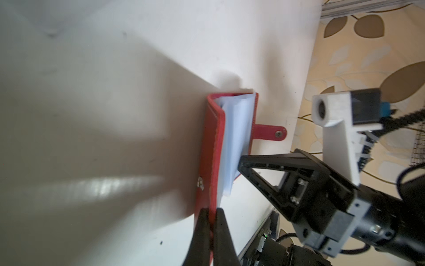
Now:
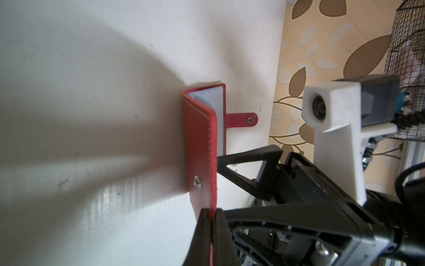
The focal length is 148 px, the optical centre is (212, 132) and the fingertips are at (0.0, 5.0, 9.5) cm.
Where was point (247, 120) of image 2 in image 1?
[275, 133]
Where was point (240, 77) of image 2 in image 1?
[273, 90]
